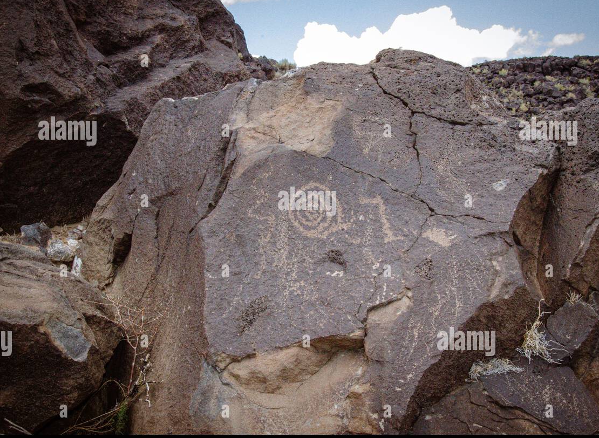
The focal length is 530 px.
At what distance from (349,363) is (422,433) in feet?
2.03

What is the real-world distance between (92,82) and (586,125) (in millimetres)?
5543

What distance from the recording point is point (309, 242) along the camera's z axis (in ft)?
12.7

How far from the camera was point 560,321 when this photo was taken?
390cm

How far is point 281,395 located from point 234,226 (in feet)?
4.26

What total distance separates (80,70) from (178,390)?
4554 mm

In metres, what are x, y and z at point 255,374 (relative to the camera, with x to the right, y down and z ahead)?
(-0.29, 1.05, 3.54)

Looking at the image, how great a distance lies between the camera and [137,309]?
4443 mm

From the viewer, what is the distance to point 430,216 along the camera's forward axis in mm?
3845

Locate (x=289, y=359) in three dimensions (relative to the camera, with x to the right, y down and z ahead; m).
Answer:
(-0.07, 0.94, 3.53)

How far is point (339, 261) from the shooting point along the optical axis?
376 cm

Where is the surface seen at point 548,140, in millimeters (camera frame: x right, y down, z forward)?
(1977, -624, 4193)

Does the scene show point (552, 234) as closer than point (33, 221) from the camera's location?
Yes

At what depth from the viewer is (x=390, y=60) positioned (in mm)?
5003

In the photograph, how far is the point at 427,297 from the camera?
11.6ft

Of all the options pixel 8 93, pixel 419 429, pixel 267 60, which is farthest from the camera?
pixel 267 60

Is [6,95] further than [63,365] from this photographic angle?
Yes

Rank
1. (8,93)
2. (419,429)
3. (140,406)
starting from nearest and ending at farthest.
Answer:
(419,429) < (140,406) < (8,93)

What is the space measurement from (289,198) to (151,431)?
1.95 meters

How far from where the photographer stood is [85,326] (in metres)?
3.63

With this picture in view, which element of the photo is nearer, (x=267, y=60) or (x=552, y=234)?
(x=552, y=234)

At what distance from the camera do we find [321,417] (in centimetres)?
335

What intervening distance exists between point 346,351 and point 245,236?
113cm
